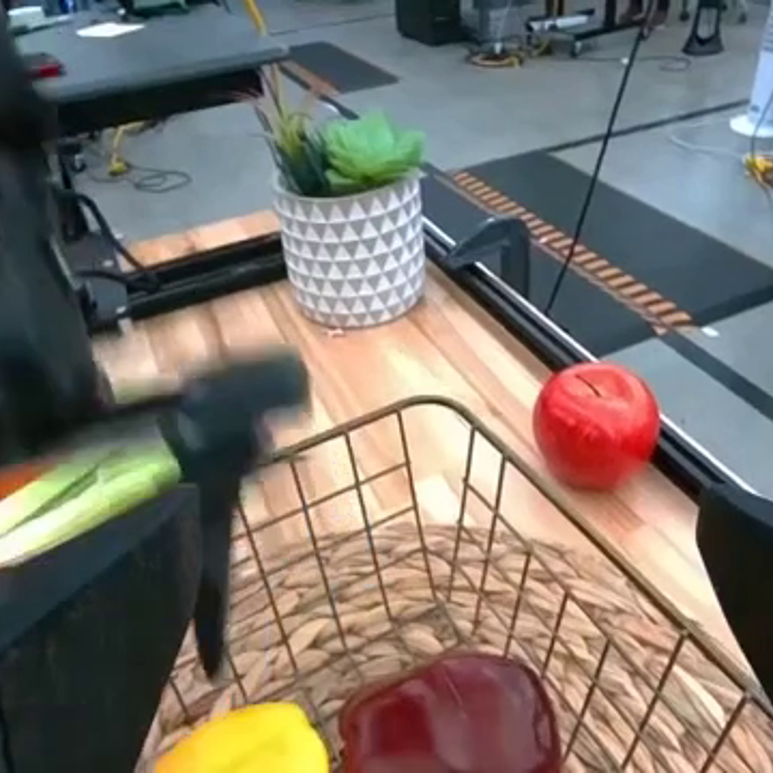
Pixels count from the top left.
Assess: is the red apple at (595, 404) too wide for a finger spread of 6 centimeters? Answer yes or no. Yes.
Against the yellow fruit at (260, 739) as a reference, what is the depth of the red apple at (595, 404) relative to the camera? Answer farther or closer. Farther.
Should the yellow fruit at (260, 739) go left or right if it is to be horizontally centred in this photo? Right.
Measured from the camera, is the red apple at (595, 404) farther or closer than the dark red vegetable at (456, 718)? Farther.
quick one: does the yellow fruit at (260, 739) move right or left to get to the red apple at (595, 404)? Right.
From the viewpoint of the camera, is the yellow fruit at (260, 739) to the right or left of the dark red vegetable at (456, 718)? Left.
